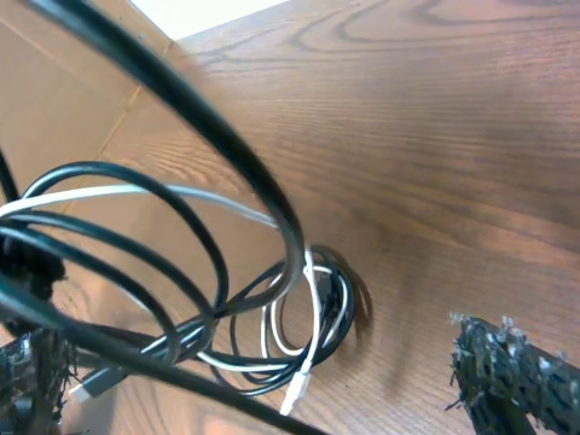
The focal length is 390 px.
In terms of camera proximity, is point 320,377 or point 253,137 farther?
point 253,137

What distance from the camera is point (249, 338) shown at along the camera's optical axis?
36.2 cm

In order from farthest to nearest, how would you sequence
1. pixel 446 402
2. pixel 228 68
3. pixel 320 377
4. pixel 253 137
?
1. pixel 228 68
2. pixel 253 137
3. pixel 320 377
4. pixel 446 402

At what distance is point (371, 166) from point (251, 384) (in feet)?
0.726

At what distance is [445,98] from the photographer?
35.6 cm

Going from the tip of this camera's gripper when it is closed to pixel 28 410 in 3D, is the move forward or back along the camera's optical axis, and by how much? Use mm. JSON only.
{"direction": "back", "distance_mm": 17}

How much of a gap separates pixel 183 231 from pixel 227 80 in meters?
0.284

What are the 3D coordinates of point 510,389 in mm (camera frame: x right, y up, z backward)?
(43, -34, -80)

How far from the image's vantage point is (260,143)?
50.0 centimetres

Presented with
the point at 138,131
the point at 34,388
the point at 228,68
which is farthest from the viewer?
the point at 138,131

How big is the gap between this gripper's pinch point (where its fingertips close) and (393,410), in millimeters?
206

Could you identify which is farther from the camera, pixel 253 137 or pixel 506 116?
pixel 253 137

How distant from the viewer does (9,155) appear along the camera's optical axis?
770 mm

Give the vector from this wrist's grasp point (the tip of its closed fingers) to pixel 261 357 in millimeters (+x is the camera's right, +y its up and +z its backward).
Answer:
(-16, -88, -250)

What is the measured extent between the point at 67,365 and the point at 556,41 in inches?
15.13

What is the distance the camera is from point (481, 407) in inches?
3.53

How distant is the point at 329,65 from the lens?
488 millimetres

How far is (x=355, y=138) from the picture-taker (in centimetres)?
40.1

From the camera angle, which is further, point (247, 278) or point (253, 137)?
point (253, 137)

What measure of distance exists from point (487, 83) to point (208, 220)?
1.073 feet

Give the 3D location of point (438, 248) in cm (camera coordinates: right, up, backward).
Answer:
(10.6, -2.2, -29.7)

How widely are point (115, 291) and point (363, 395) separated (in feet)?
1.352

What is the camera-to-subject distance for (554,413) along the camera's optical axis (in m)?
0.070

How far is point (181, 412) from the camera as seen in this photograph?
0.368 metres

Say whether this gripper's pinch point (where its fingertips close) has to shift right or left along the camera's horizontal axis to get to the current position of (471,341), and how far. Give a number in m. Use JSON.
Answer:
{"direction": "right", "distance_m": 0.051}

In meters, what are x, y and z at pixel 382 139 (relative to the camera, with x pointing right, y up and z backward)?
(0.086, 0.073, -0.379)

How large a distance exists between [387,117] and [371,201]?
91mm
